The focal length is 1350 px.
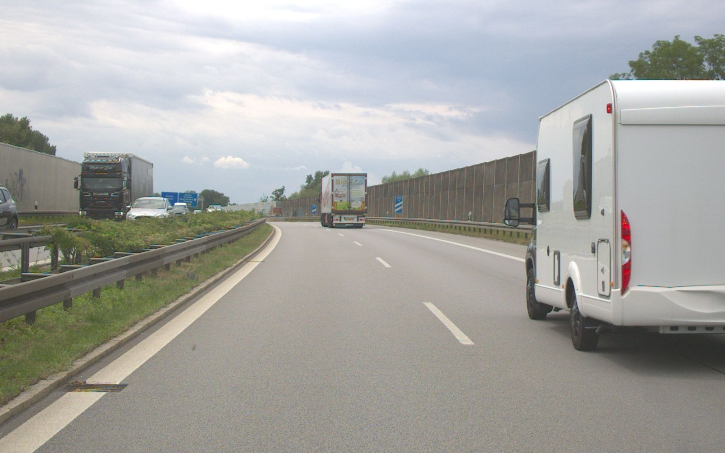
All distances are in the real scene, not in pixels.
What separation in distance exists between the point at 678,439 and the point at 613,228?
3951mm

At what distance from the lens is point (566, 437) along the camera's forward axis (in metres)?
8.92

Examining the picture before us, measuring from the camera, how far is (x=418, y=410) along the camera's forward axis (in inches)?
394

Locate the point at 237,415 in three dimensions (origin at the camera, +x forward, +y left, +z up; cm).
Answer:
(961, 89, -134)

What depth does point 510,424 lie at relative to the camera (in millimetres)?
9330

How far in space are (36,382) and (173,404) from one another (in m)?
1.17

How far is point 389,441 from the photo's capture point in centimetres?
863

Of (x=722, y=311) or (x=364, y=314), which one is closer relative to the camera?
(x=722, y=311)

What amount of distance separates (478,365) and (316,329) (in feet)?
12.3

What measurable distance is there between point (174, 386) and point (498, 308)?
29.7 ft

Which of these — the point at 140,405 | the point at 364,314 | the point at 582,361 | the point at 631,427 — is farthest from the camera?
the point at 364,314

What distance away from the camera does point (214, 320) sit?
1710 cm

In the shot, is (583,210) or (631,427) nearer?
(631,427)

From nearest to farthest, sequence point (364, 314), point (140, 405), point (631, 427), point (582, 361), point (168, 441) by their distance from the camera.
point (168, 441) → point (631, 427) → point (140, 405) → point (582, 361) → point (364, 314)

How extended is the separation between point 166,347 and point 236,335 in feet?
4.54

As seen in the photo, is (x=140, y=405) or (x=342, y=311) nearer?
(x=140, y=405)

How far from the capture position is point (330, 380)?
451 inches

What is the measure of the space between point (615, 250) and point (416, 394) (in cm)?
278

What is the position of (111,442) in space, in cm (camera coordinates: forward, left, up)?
(851, 158, -135)

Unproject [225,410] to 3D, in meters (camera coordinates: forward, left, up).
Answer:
(9.82, 1.00, -1.33)

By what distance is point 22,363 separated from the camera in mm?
11055

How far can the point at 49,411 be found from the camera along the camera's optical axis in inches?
380

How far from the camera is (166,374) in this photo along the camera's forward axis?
11.9 meters
